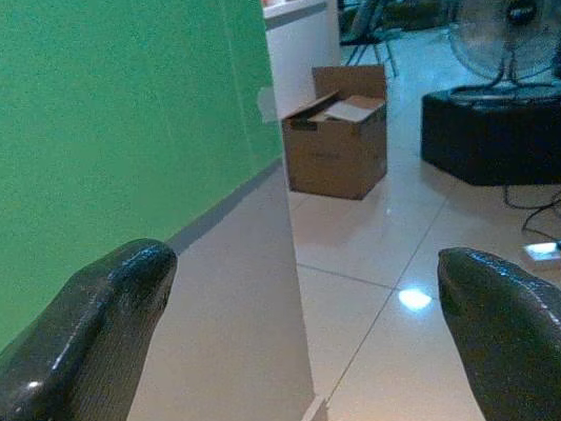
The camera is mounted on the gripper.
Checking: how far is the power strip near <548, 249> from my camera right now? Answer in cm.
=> 117.2 cm.
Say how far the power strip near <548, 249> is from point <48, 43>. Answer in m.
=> 1.265 m.
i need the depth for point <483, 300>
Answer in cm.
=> 8.2 cm.
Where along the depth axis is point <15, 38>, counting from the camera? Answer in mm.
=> 288 mm.
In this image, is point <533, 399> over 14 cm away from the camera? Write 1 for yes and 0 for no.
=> 0
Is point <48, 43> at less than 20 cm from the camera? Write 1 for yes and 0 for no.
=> 0
